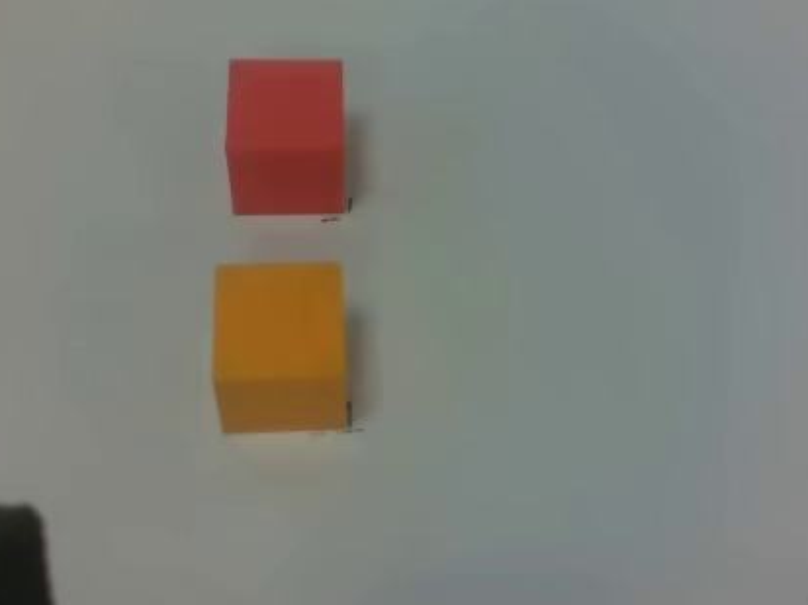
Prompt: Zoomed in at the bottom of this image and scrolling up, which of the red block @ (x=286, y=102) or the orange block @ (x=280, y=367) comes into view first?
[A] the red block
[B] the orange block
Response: [B]

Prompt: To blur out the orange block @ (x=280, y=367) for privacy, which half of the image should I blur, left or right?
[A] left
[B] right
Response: [A]

